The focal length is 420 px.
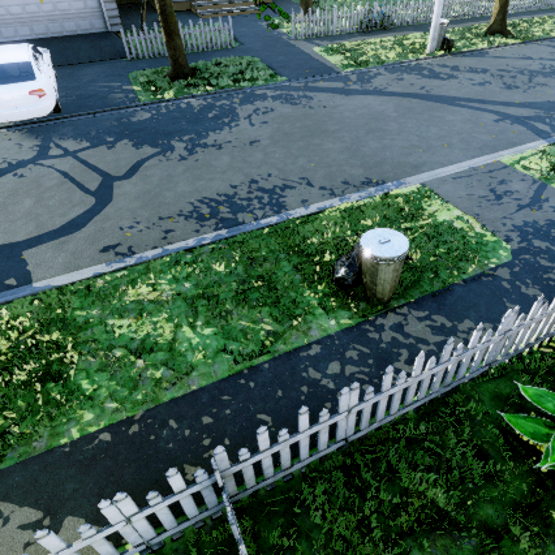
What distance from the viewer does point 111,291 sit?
6.72 m

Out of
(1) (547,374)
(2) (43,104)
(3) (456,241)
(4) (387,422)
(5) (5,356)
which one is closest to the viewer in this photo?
(4) (387,422)

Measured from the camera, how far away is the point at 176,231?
25.5 feet

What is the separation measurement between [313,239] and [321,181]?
208cm

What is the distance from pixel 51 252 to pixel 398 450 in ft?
20.9

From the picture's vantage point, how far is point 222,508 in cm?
430

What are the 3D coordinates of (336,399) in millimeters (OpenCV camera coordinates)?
(722, 1421, 5010)

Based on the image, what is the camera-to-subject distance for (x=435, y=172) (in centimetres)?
885

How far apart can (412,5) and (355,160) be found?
43.7 ft

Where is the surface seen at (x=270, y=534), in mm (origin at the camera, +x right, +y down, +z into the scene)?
(-41, 2266, 3915)

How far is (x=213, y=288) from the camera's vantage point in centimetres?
645

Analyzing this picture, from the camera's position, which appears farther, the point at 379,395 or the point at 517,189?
the point at 517,189

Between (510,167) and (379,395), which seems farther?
(510,167)

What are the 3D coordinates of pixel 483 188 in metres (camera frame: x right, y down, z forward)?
(4.31, -1.87, 8.19)

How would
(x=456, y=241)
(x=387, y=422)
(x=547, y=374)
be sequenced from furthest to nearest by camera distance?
(x=456, y=241)
(x=547, y=374)
(x=387, y=422)

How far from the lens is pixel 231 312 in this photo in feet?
20.2

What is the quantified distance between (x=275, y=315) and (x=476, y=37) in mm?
17151

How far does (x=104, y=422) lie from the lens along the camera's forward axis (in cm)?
505

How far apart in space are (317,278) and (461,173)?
4.67 m

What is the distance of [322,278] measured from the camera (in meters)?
6.54

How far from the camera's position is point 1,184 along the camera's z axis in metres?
9.22

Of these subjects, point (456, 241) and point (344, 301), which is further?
point (456, 241)

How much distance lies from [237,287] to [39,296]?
2.99m
